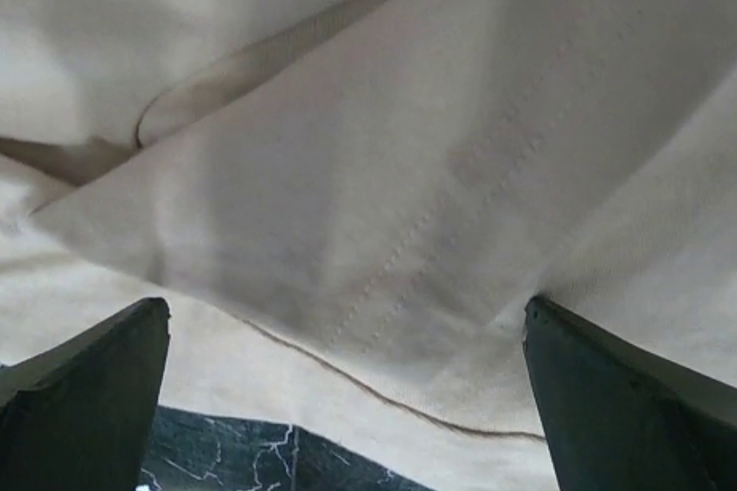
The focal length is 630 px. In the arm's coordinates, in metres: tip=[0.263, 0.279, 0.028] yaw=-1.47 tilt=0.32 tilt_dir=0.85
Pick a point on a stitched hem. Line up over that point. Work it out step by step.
Stitched hem: at (414, 239)
Where the gripper would land: (344, 307)
Error right in the picture: about 0.015 m
Error up in the picture: about 0.020 m
Picture right, in the arm's axes = (cos(yaw), sin(yaw)) = (cos(-1.47), sin(-1.47)) = (0.101, -0.995)
Picture up, in the arm's axes = (-sin(yaw), cos(yaw)) = (0.995, 0.101)
Move = error right * picture right + error up * picture up = 0.015 * (0.101, -0.995) + 0.020 * (0.995, 0.101) = (0.021, -0.013) m
Target = tip + move = (0.263, 0.279) + (0.021, -0.013) = (0.284, 0.266) m
Distance to move = sqrt(0.021^2 + (-0.013)^2) = 0.025 m
Already lined up (within 0.02 m)? 0.025 >= 0.02, so no
